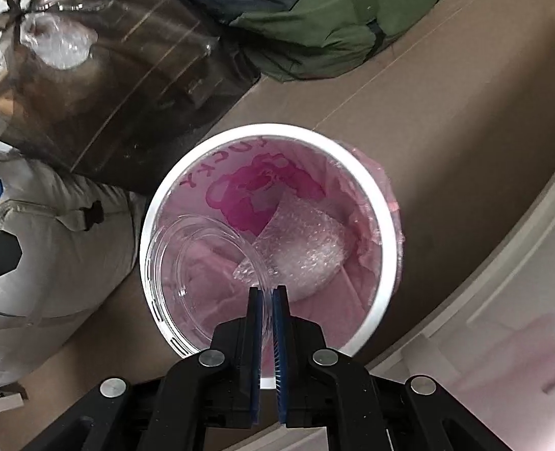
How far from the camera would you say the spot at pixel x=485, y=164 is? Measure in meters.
Estimated at 0.481 m.
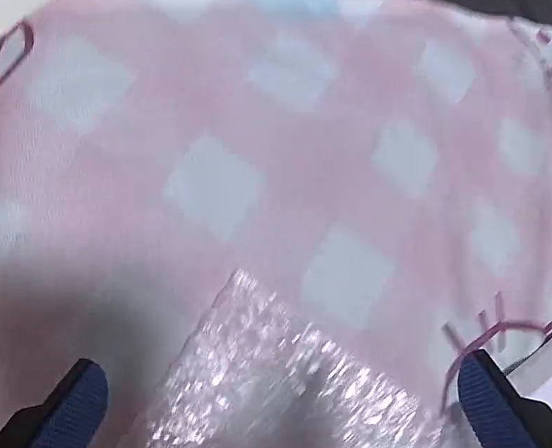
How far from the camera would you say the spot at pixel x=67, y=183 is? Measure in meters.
Estimated at 0.145 m.
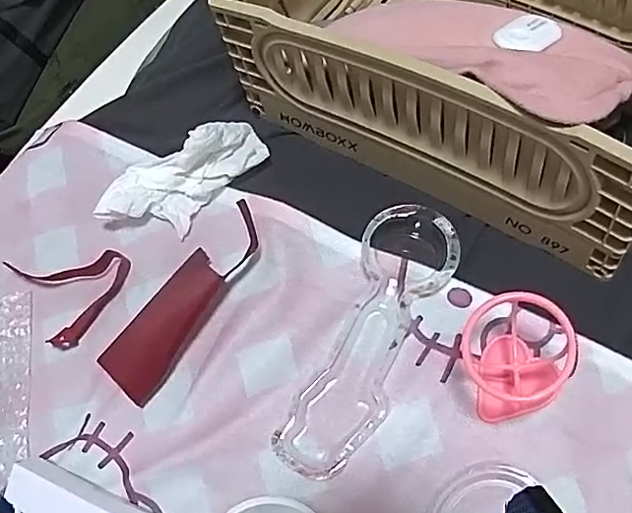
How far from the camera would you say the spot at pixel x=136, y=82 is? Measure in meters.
Estimated at 0.500 m.
